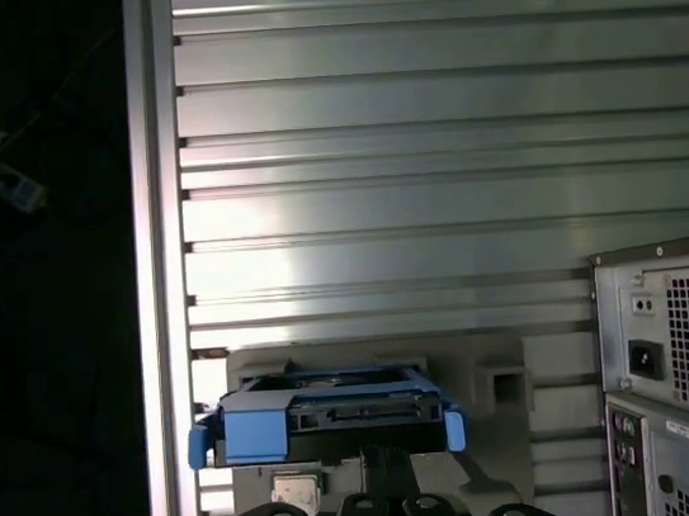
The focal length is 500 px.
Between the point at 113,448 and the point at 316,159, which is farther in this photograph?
the point at 113,448

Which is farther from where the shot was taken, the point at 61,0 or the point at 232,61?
the point at 61,0

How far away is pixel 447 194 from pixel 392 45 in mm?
123

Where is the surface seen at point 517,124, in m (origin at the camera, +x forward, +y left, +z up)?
(0.385, -0.132, 0.102)

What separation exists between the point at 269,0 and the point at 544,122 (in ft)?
0.76

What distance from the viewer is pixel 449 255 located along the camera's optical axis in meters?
0.38

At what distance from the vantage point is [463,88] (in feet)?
1.27

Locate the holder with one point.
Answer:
[504,387]

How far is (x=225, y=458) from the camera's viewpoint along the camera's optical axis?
211 mm

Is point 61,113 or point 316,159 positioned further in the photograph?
point 61,113

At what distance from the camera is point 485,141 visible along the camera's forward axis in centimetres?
38.4

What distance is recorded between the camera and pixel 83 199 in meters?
1.22

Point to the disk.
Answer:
[328, 416]

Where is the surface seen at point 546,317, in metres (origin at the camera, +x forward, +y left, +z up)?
(0.373, -0.152, -0.045)

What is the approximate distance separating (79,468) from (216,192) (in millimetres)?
1094

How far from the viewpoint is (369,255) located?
0.38m

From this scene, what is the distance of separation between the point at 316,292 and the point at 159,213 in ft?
0.44

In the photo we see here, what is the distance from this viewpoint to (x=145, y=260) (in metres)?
0.37

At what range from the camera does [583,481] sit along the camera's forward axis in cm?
36.2
